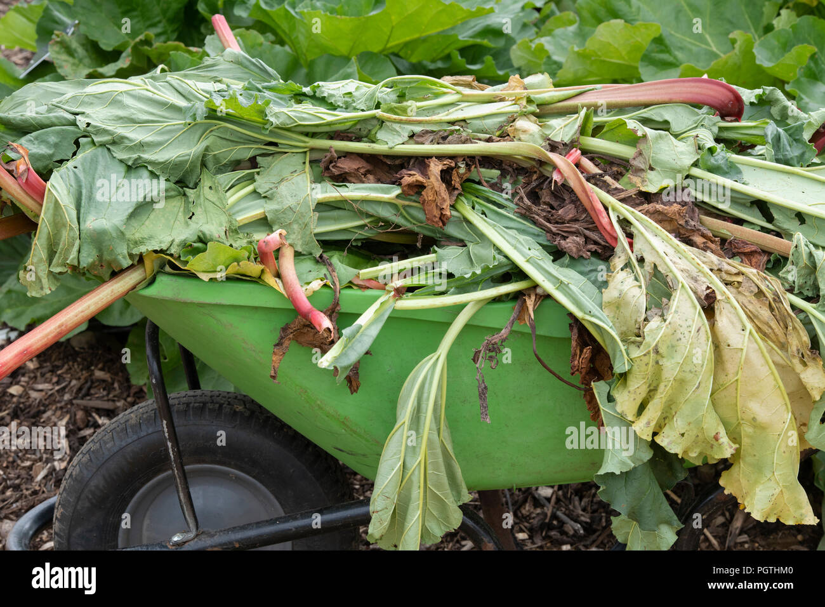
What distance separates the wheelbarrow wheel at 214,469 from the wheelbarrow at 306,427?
0.18 m.
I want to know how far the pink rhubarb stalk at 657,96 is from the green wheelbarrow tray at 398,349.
0.49 m.
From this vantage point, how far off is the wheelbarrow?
1.42 m.
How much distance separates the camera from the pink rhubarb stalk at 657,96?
1.45 m.
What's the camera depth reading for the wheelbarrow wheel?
1.51 m.
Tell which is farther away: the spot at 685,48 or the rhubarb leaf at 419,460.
The spot at 685,48.
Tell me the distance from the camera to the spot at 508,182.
1.42 m.
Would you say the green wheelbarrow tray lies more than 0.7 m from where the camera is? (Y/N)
Y.
